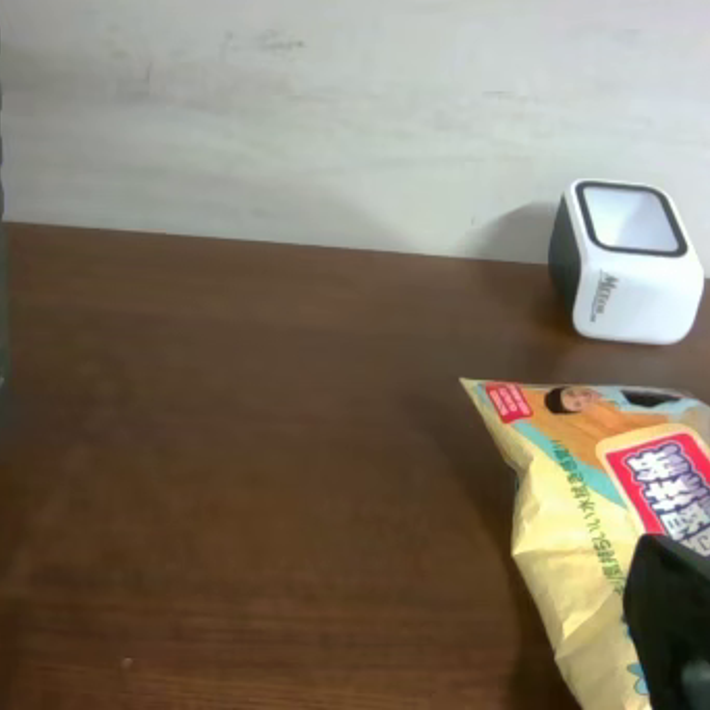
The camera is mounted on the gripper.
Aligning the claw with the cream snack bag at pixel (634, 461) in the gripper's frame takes 6.1in right and 4.6in down.
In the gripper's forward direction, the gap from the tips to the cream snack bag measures 7.2in.
